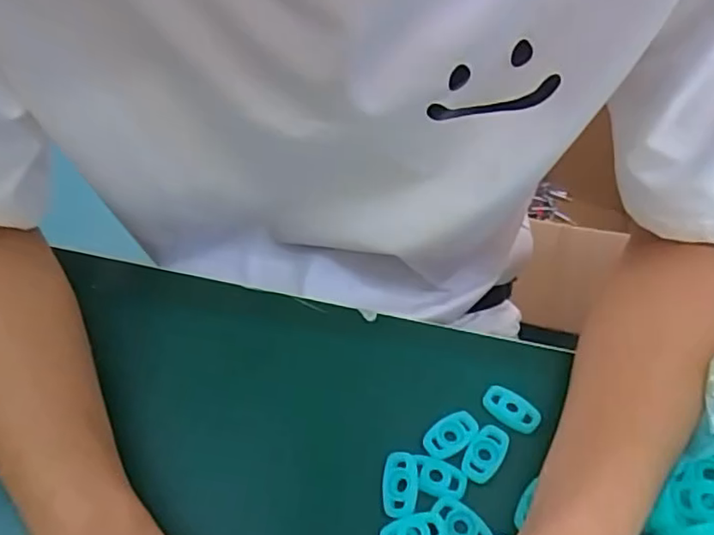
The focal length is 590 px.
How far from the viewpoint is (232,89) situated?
30.1 centimetres

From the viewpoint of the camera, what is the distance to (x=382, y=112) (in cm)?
28.7

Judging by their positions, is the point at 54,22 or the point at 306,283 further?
the point at 306,283

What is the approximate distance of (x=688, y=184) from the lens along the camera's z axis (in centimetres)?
30.7

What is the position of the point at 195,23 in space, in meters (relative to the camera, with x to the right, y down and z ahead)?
(-0.072, -0.109, 0.264)

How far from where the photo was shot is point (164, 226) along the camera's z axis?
16.32 inches

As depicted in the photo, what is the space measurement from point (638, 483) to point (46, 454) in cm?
25.7

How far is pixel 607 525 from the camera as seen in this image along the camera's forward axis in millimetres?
234

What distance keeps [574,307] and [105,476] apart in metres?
0.95

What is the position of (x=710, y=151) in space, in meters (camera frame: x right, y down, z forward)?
(0.175, -0.058, 0.292)

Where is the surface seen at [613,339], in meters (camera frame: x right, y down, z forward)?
(0.143, 0.041, 0.330)

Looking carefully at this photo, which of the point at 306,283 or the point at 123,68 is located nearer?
the point at 123,68

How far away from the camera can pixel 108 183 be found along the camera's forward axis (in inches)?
14.52

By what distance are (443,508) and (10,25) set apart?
0.31 meters

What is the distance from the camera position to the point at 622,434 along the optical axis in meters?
0.26

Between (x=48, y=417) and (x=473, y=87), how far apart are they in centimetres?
25.1

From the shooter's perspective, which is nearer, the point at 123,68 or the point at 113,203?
the point at 123,68

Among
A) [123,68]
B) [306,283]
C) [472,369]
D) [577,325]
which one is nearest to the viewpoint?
[123,68]

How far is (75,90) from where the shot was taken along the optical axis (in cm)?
30.3

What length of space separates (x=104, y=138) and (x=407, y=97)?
17.7 centimetres

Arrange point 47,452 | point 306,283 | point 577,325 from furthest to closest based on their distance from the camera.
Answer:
point 577,325 > point 306,283 > point 47,452

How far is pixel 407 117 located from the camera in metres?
0.29

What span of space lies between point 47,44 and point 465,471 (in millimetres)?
296
